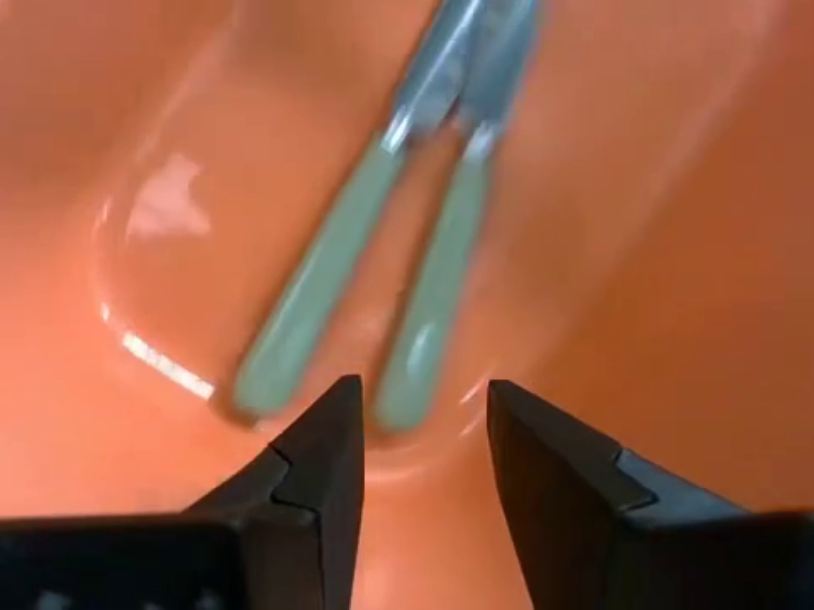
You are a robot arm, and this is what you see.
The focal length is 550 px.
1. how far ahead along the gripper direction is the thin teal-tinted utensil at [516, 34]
10.2 centimetres
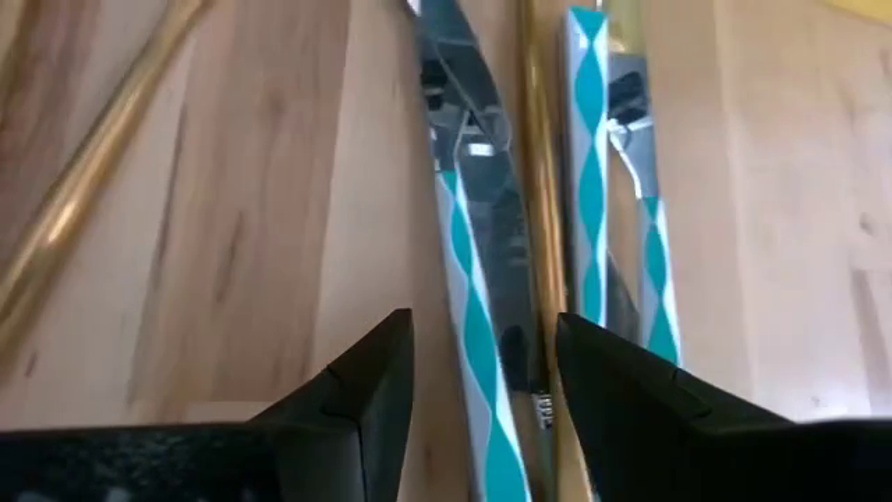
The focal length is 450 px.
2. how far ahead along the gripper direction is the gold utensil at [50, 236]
1.2 centimetres
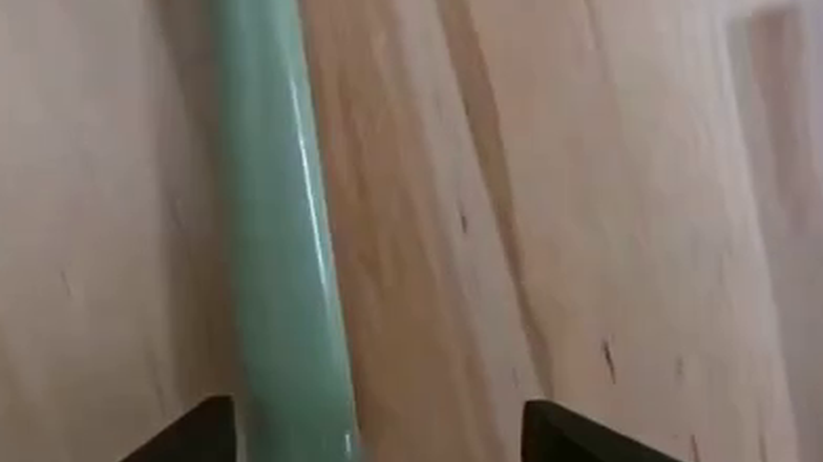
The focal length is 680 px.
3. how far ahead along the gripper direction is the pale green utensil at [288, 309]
1.0 centimetres
